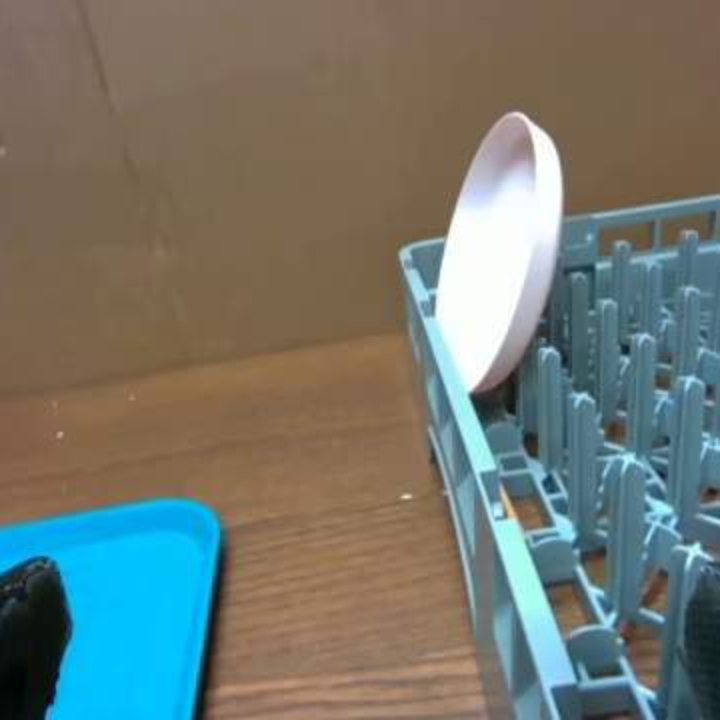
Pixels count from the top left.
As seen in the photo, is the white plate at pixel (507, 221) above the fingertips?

Yes

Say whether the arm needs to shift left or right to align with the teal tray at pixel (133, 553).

Left

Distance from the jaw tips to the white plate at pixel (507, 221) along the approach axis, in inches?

15.0 inches

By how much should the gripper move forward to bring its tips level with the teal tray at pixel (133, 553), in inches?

9.3 inches

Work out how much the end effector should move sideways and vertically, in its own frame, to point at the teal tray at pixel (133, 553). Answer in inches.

Left by 5.8 inches, then down by 7.9 inches

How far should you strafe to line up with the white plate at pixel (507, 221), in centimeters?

Right by 9.0 centimeters

